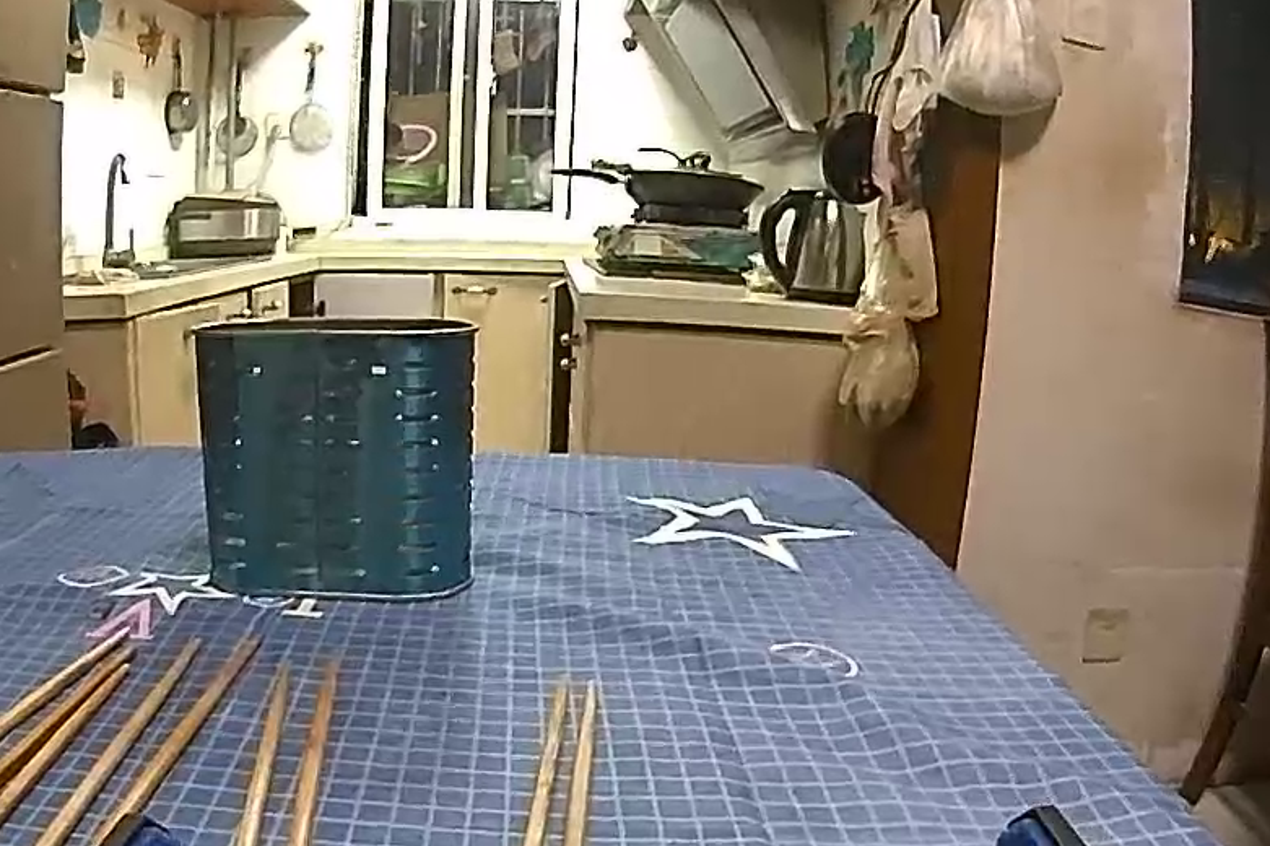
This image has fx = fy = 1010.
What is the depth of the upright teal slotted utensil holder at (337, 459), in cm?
54.6
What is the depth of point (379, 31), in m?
3.297
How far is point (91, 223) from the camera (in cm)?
242.3
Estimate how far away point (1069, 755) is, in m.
0.372
